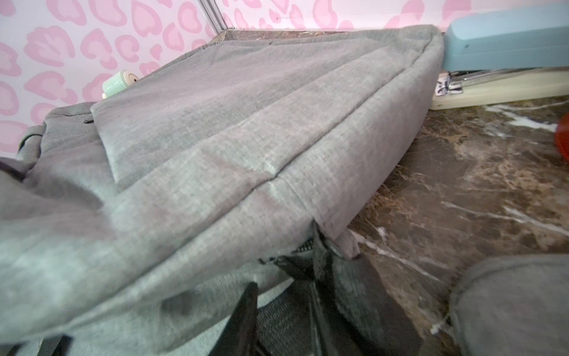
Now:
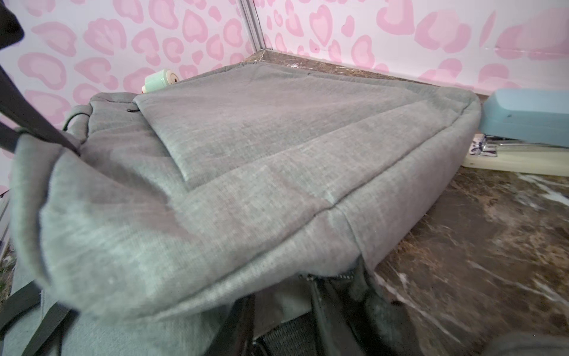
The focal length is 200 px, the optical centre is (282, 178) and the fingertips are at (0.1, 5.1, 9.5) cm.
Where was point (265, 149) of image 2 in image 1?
[205, 133]
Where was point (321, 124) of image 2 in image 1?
[269, 94]
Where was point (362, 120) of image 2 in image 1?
[313, 82]
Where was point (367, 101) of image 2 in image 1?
[322, 60]
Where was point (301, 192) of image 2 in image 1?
[237, 168]
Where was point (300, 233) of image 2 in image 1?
[234, 210]
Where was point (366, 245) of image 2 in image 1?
[318, 208]
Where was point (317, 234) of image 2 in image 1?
[255, 207]
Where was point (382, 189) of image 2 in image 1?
[329, 147]
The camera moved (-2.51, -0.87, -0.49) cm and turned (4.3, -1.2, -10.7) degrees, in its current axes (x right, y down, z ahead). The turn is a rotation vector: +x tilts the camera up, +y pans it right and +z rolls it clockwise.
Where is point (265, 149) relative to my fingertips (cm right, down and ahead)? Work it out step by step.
Same point in image 1: (205, 133)
Lens distortion: small
Without the rotation = (205, 133) rotated by (-4.3, 1.2, 10.7) degrees = (219, 136)
Parallax in x = 219 - 265 = -46 px
Pixels from centre = 219 - 282 = -63 px
Depth = (focal length * move right - pixels from centre * move ahead) / parallax = (200 * (-2.51) - (-63) * (-0.49)) / (-46) = (-502 - 30.87) / (-46) = -532.87 / (-46) = 11.6 cm
Right of the camera = (x - centre x) * depth / focal length = (265 - 282) * 11.6 / 200 = -1.0 cm
Down from the camera = (y - centre y) * depth / focal length = (149 - 178) * 11.6 / 200 = -1.7 cm
From the fingertips = (right, down, depth) - fingertips = (-1.0, -1.7, 11.6) - (0.1, 5.1, 9.5) = (-1.1, -6.8, 2.1) cm
Between the fingers? no
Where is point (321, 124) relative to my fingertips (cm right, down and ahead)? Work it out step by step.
Same point in image 1: (269, 94)
Lens distortion: small
Without the rotation = (269, 94) rotated by (-4.3, 1.2, 10.7) degrees = (287, 111)
Parallax in x = 287 - 321 = -34 px
Pixels from centre = 287 - 282 = 5 px
Depth = (focal length * move right - pixels from centre * move ahead) / parallax = (200 * (-2.51) - 5 * (-0.49)) / (-34) = (-502 - (-2.45)) / (-34) = -499.55 / (-34) = 14.7 cm
Right of the camera: about 2.9 cm
Down from the camera: about -3.8 cm
From the fingertips = (right, down, depth) - fingertips = (2.9, -3.8, 14.7) - (0.1, 5.1, 9.5) = (2.8, -8.9, 5.2) cm
Between the fingers? no
